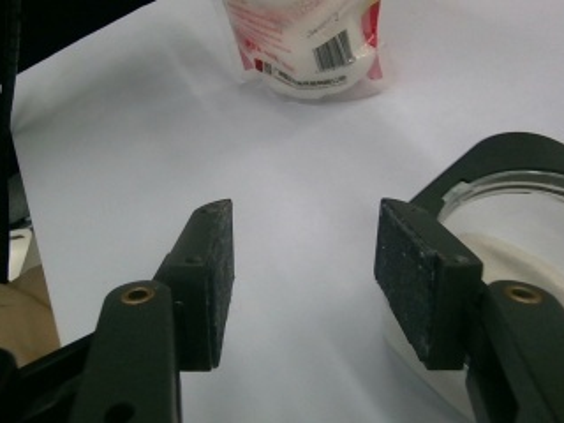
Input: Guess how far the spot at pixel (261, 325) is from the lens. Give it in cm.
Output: 19.9 centimetres from the camera.
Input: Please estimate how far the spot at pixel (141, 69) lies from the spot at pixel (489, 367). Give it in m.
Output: Roughly 0.380 metres in a straight line.
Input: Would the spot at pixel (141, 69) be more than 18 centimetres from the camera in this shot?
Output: Yes.
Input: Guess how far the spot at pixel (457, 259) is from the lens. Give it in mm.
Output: About 72 millimetres.
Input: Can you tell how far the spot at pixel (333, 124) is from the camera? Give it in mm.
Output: 267 millimetres or so.
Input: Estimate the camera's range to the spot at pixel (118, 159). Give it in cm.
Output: Close to 30.2 centimetres.
